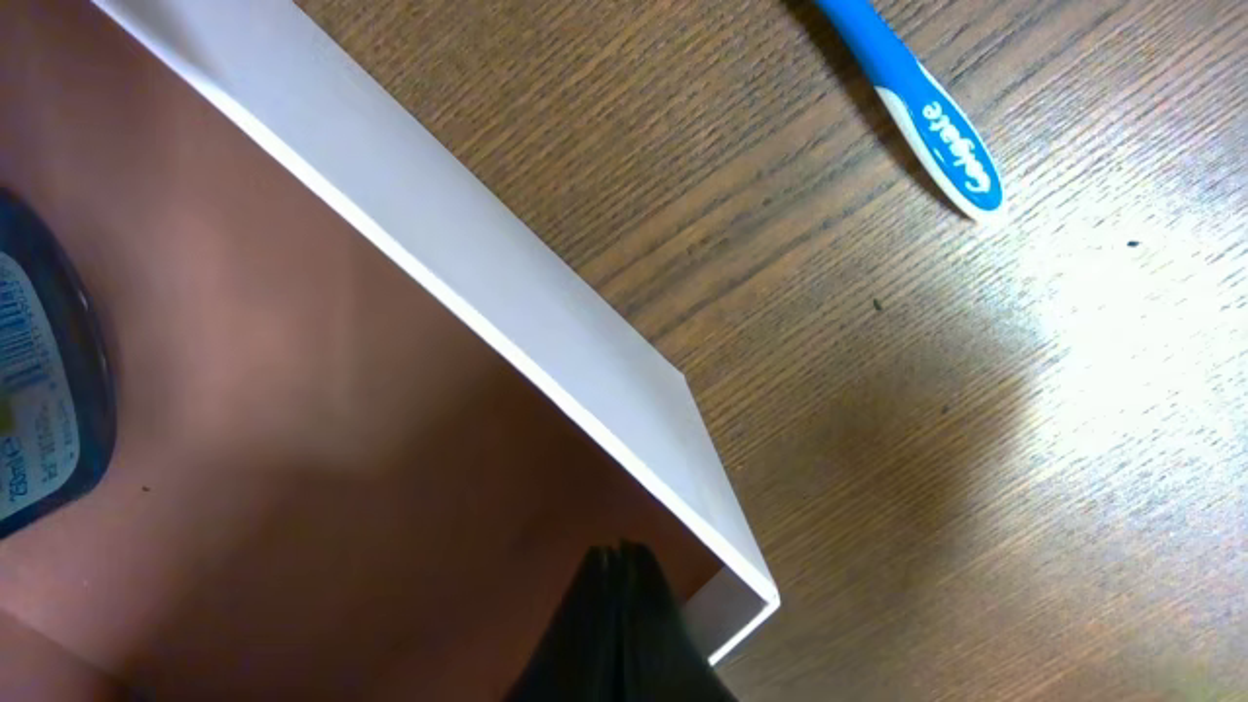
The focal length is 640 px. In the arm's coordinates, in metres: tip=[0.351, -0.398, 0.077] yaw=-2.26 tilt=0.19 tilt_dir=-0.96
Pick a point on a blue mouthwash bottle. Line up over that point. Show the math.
Blue mouthwash bottle: pixel (59, 416)
Spot straight below the gripper: (607, 393)
Error right in the image ≈ -0.131 m
Error up in the image ≈ 0.001 m
Image right, in the arm's axes = (cos(yaw), sin(yaw)) = (cos(-2.26), sin(-2.26)) = (-0.636, -0.772)
Image up, in the arm's axes = (-sin(yaw), cos(yaw)) = (0.772, -0.636)
Move = error right × image right + error up × image up = -0.131 × (-0.636, -0.772) + 0.001 × (0.772, -0.636) = (0.084, 0.100) m
New position = tip + move = (0.351, -0.398) + (0.084, 0.100) = (0.435, -0.298) m
Distance to move = √(0.084² + 0.100²) = 0.131 m
Already lined up (within 0.02 m)? 0.131 ≥ 0.02, so no
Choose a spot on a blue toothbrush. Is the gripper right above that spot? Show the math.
Blue toothbrush: pixel (938, 129)
Spot straight below the gripper: (607, 393)
Error right in the image ≈ 0.076 m
Error up in the image ≈ 0.069 m
Image right, in the arm's axes = (cos(yaw), sin(yaw)) = (cos(-2.26), sin(-2.26)) = (-0.636, -0.772)
Image up, in the arm's axes = (-sin(yaw), cos(yaw)) = (0.772, -0.636)
Move = error right × image right + error up × image up = 0.076 × (-0.636, -0.772) + 0.069 × (0.772, -0.636) = (0.005, -0.103) m
New position = tip + move = (0.351, -0.398) + (0.005, -0.103) = (0.356, -0.501) m
Distance to move = √(0.005² + (-0.103)²) = 0.103 m
Lined up (within 0.02 m)? 0.103 ≥ 0.02, so no
